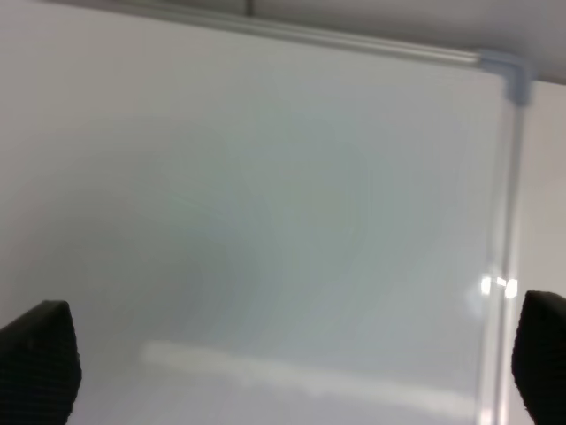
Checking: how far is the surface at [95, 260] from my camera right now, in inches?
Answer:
14.8 inches
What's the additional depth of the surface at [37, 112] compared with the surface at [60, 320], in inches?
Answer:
12.6 inches
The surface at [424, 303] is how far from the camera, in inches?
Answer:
14.4 inches
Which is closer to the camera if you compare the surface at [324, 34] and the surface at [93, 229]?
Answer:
The surface at [93, 229]
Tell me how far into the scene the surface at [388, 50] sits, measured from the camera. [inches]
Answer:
18.3 inches
